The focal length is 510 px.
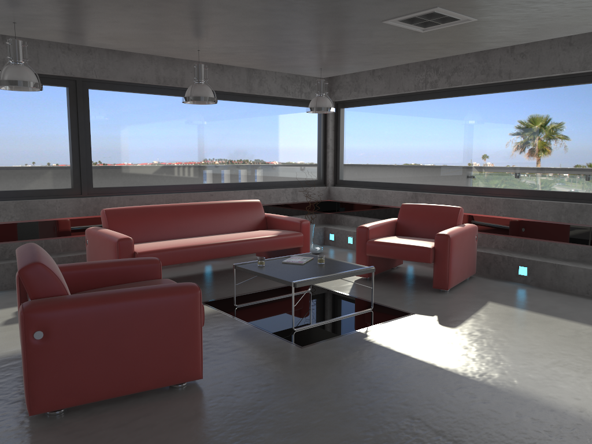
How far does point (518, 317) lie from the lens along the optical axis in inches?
190

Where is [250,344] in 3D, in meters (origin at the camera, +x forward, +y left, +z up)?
(4.10, 0.37, -0.98)

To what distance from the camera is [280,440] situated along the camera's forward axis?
271 cm

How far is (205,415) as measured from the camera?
2.97 metres

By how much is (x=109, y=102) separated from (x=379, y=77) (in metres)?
4.06

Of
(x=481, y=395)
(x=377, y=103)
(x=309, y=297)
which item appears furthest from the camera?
(x=377, y=103)

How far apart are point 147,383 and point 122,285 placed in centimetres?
101

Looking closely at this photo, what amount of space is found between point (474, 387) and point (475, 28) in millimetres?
3128

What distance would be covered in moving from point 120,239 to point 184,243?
77 centimetres

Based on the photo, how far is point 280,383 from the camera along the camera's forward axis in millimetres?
3393

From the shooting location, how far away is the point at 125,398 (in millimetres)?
3174

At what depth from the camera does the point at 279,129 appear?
336 inches

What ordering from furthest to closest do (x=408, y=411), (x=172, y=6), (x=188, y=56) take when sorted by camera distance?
(x=188, y=56) > (x=172, y=6) > (x=408, y=411)

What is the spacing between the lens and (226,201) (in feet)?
23.0

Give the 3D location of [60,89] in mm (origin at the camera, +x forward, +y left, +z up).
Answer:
(6339, 2906, 1641)

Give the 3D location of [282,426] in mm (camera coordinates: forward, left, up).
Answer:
(2848, 72, -1138)

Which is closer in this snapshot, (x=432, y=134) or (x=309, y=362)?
(x=309, y=362)

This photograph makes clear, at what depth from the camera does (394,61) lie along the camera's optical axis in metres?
6.22

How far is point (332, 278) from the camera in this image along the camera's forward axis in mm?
4608

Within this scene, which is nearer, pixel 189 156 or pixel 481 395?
pixel 481 395

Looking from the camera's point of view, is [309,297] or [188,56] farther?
[188,56]

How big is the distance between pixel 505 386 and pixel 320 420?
1312 millimetres

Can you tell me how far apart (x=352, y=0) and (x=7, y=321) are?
4049mm
